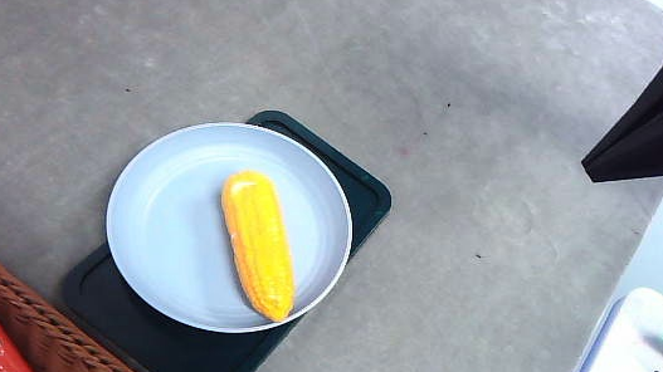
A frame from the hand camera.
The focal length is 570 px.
[request] Would the cob make it through a 6.7 cm-wide passage? Reply YES or NO.
[reply] YES
[request] distance from camera to the plate, in cm?
[reply] 49.8
